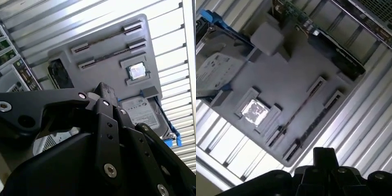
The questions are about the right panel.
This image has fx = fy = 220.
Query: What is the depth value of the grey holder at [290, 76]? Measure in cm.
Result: 36.8 cm
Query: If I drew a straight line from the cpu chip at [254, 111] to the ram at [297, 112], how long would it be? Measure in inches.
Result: 2.8 in
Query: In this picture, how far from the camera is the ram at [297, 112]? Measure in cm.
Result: 37.2 cm
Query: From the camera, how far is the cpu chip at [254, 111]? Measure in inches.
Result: 14.4 in
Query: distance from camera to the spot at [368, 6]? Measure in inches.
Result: 11.3 in
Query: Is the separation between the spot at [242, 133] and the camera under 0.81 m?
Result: Yes
